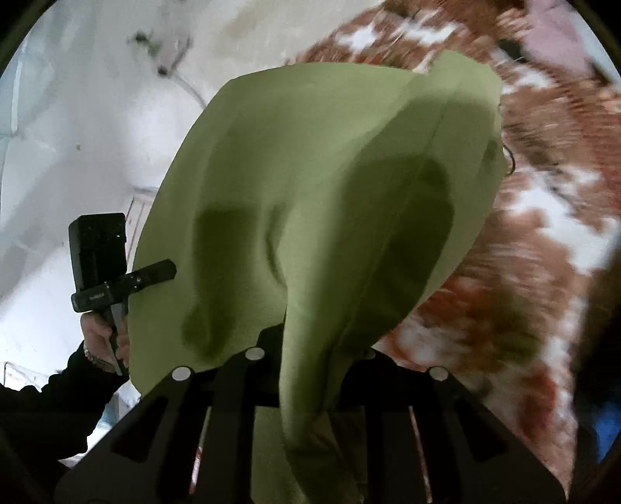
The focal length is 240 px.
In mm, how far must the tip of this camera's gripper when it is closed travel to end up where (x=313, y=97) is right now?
153

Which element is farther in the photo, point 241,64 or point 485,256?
point 241,64

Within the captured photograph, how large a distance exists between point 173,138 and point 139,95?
0.295m

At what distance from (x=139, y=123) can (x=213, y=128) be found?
3.375ft

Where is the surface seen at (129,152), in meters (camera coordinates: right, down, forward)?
(-0.974, -0.535, 0.924)

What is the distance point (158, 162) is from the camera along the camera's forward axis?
1.037 metres

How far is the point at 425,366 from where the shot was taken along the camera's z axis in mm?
252

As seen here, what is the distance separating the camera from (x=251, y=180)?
0.169m

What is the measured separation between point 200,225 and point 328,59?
2.183 feet

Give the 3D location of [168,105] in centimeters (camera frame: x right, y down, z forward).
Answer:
(-59.9, -61.5, 73.2)

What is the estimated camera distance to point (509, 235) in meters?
0.229

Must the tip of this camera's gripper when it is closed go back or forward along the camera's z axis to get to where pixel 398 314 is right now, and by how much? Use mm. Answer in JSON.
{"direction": "back", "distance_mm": 40}

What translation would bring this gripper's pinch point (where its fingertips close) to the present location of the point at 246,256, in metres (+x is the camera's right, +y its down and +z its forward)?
(-0.048, -0.033, 0.041)

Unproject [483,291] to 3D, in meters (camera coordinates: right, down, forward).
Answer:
(0.212, 0.049, 0.235)

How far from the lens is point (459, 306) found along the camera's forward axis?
0.822 feet

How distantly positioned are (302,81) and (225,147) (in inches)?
3.36

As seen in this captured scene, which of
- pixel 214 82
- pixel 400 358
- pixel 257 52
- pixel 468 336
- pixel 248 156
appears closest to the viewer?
pixel 248 156

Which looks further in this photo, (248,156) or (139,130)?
(139,130)

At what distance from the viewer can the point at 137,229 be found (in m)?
1.141

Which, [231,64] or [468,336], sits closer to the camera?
[468,336]

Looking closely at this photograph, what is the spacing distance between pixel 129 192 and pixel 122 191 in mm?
52

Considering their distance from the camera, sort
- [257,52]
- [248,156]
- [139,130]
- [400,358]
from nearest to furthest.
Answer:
[248,156], [400,358], [257,52], [139,130]

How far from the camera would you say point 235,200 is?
17.5 centimetres

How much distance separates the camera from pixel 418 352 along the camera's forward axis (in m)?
0.265

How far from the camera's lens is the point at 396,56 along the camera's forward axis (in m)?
0.417

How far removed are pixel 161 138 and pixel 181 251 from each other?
1073 mm

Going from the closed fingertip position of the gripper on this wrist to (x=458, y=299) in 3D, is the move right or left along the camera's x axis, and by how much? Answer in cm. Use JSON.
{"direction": "right", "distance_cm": 18.4}
